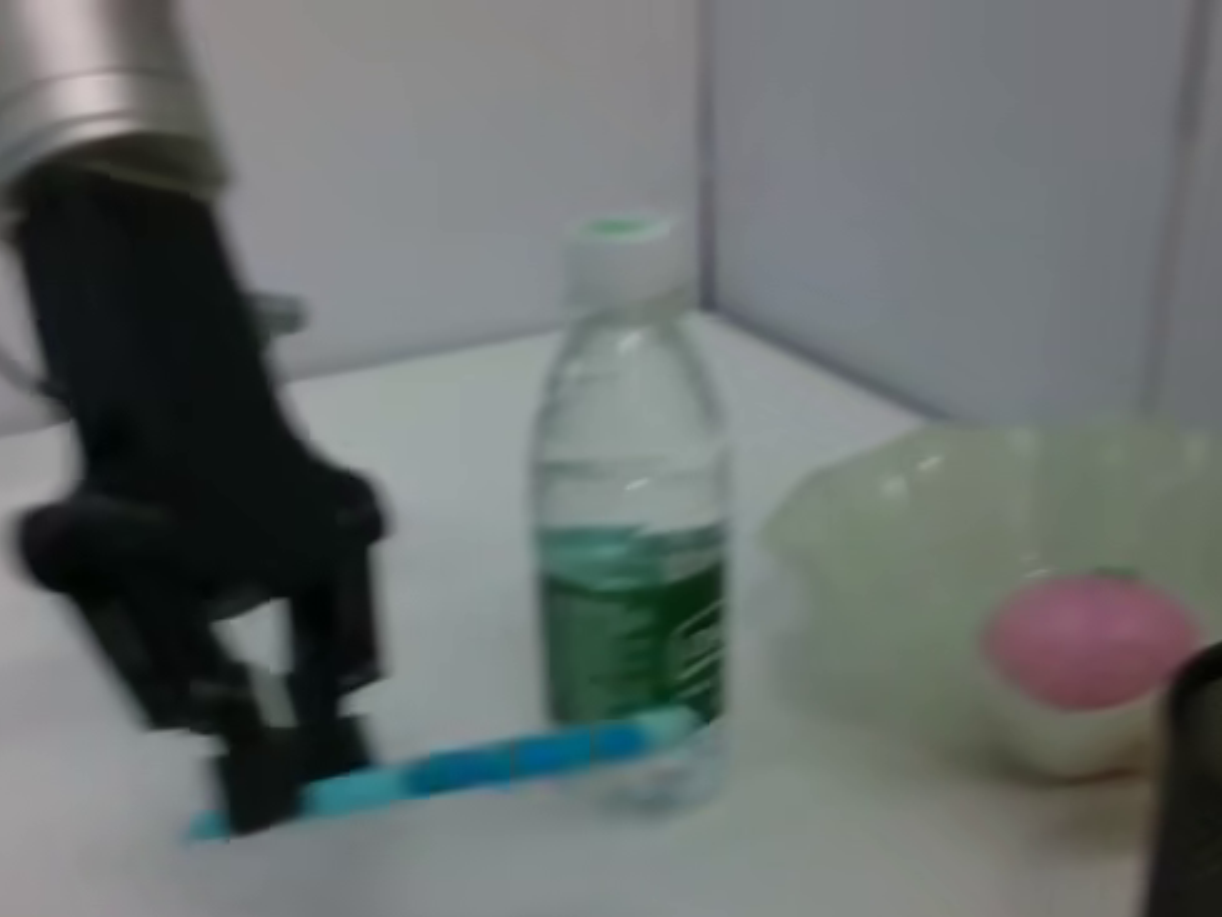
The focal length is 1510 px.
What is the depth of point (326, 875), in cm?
45.8
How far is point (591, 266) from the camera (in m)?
0.408
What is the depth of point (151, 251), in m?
0.353
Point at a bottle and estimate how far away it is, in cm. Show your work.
Position in the image: (630, 436)
Endpoints: (533, 513), (728, 513)
Apparent size = 728 - 533 = 195 px
Actual size ≈ 5.7 cm
Distance from the camera = focal length · actual size / apparent size = 1510 · 5.7 / 195 = 44.1 cm
